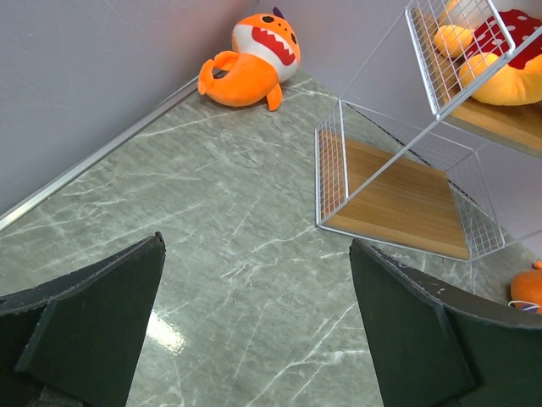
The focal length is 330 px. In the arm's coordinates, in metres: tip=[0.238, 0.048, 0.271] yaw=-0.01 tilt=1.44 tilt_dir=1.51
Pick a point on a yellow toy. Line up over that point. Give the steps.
Yellow toy: pixel (517, 85)
Going straight down, the gripper lands at: (169, 337)
Gap right in the picture ≈ 0.236 m
Gap up in the picture ≈ 0.191 m
Picture right, in the arm's axes = (cos(yaw), sin(yaw)) = (cos(-0.01), sin(-0.01)) = (1.000, -0.010)
Picture up, in the arm's axes = (-sin(yaw), cos(yaw)) = (0.010, 1.000)
Move = gap right · picture right + gap up · picture up = 0.236 · (1.000, -0.010) + 0.191 · (0.010, 1.000) = (0.238, 0.189) m
Target = tip + move = (0.238, 0.048) + (0.238, 0.189) = (0.476, 0.237) m
Distance to move = √(0.238² + 0.189²) = 0.304 m
Lined up already (within 0.02 m)? 0.304 ≥ 0.02, so no
